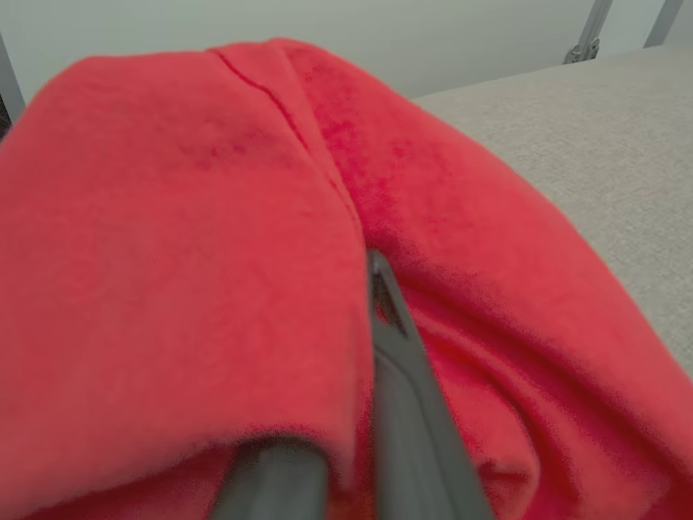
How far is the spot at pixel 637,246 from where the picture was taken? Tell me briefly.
About 10.4 in.
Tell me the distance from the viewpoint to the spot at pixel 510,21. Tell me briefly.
Estimated at 31.6 in.
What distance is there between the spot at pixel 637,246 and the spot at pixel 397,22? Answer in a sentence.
My estimate is 20.8 in.
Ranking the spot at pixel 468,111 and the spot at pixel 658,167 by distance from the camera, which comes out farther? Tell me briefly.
The spot at pixel 468,111, I'd say.
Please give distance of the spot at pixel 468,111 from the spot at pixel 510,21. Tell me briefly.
About 21.0 in, straight-line.
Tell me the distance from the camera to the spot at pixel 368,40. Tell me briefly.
25.8 in from the camera.
